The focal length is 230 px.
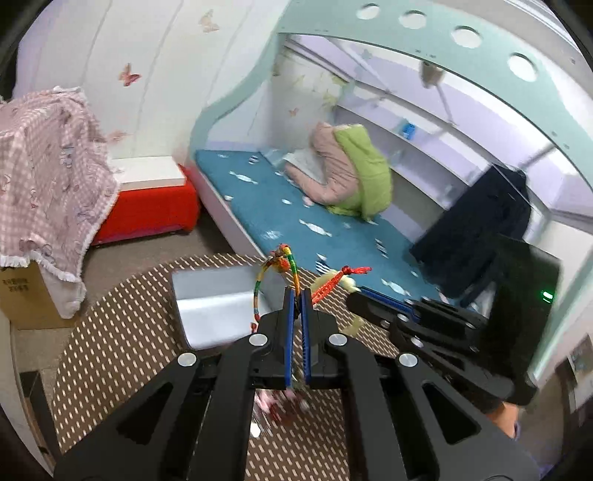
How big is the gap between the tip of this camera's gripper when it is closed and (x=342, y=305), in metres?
0.290

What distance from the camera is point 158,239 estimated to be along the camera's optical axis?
1.175 m

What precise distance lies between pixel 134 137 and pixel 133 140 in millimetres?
16

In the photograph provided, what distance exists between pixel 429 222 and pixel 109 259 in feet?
6.718

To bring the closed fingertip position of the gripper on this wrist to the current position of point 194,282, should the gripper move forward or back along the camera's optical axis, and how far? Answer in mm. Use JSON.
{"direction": "forward", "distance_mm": 123}

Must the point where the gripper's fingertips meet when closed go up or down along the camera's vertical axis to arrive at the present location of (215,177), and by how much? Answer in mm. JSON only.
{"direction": "up", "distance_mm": 359}

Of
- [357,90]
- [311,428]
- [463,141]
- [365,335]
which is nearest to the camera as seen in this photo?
[311,428]

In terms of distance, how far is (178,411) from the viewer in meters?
0.039

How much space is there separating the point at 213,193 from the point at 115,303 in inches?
38.00

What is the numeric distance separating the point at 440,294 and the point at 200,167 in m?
1.626

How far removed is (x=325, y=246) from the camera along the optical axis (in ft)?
3.487

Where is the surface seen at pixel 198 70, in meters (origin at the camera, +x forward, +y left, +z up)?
(0.933, 0.550, 0.947)

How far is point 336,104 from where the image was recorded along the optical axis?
1.760 metres

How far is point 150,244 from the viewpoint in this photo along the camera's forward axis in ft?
3.684

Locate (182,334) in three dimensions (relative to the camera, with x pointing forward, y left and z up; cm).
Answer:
(18.7, 11.1, -9.4)

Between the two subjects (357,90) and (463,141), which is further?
(357,90)

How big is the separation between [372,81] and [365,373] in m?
2.096

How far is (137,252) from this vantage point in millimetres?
1035

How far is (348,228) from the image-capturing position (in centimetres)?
131.3

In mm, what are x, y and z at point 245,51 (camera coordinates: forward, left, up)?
(1004, 308, 1123)

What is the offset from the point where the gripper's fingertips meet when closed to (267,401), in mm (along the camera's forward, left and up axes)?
(84, 33, -155)

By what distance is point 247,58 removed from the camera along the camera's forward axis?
41.16 inches

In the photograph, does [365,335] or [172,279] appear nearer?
[172,279]

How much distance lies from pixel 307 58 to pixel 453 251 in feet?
5.247

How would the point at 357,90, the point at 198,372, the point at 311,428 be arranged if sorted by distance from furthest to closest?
1. the point at 357,90
2. the point at 311,428
3. the point at 198,372

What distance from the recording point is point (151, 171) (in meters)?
1.000

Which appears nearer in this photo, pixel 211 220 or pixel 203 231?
pixel 203 231
